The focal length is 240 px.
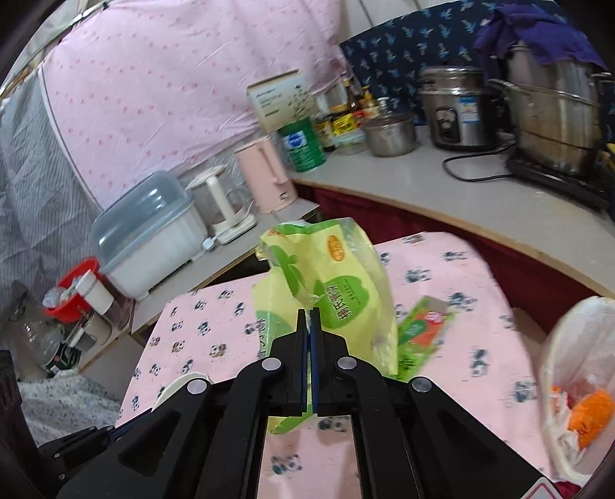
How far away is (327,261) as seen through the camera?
6.50 inches

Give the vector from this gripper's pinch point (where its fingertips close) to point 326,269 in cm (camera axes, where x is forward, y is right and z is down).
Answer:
(3.5, 1.1, -2.9)

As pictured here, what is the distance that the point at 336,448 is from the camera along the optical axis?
0.19m

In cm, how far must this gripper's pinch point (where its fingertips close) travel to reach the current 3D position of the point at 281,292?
3.9

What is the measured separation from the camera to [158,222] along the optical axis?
0.59 metres

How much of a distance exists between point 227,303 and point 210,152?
63.4 centimetres

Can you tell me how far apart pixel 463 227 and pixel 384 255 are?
0.15 meters

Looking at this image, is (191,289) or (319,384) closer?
(319,384)

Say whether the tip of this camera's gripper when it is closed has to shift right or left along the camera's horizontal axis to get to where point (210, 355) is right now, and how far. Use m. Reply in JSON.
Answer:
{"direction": "left", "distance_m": 0.169}

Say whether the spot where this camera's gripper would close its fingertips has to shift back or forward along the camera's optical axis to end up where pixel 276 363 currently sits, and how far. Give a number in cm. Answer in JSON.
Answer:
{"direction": "back", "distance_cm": 5.2}

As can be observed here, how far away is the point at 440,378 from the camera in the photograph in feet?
0.67

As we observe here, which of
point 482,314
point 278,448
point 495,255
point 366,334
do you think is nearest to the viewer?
point 366,334

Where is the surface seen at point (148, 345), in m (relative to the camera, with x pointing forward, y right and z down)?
(0.438, -0.374, 0.204)

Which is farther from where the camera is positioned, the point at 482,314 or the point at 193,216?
the point at 193,216

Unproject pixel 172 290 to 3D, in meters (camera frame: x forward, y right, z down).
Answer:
(0.625, -0.407, 0.097)

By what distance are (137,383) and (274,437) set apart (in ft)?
1.15

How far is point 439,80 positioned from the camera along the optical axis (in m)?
0.44

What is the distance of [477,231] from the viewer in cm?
31.7

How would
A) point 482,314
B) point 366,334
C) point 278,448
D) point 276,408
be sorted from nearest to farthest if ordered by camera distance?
point 276,408 < point 366,334 < point 278,448 < point 482,314

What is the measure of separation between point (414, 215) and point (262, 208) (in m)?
0.51

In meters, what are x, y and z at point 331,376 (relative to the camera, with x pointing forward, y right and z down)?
(0.077, 0.008, 0.042)

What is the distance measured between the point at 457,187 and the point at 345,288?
418mm

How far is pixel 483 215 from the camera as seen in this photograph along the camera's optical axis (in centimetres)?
32.4

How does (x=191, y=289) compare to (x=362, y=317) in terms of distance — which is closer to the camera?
(x=362, y=317)

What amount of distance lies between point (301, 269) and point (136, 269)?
2.253ft

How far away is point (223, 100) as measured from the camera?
720 mm

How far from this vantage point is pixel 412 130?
2.015 feet
